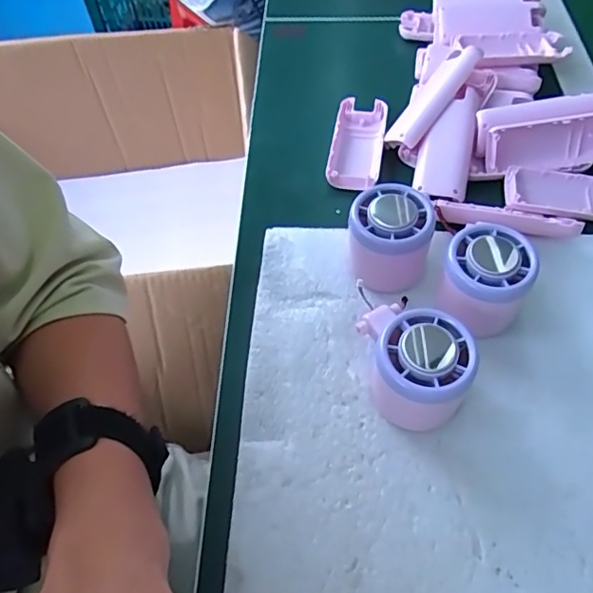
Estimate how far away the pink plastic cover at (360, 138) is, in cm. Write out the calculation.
Edge pixels: (354, 97), (339, 189)
Physical size ≈ 8.1 cm
Size in pixels = √((354 - 339)² + (189 - 97)²) = 93 px
Focal length ≈ 550 px
Distance = focal length × physical size / size in pixels = 550 × 8.1 / 93 = 47.9 cm
